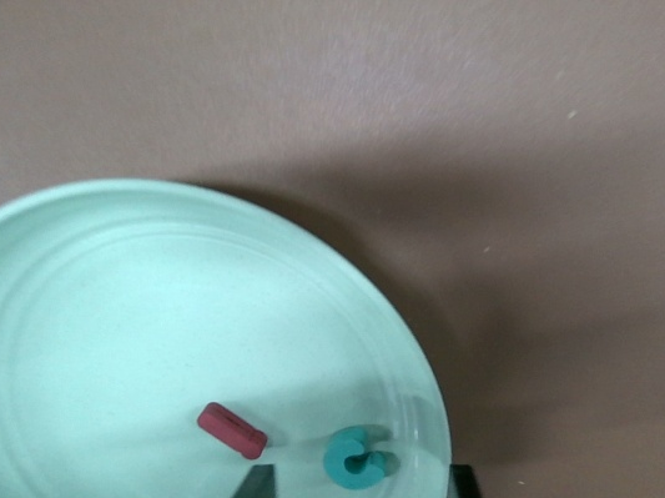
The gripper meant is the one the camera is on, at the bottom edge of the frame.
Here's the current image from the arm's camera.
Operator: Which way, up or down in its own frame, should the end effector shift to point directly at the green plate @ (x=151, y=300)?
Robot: It's up in the gripper's frame.
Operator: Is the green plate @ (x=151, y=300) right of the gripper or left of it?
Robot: Going by the photo, left.
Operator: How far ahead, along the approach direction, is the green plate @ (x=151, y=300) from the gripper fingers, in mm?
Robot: I'd say 11 mm.
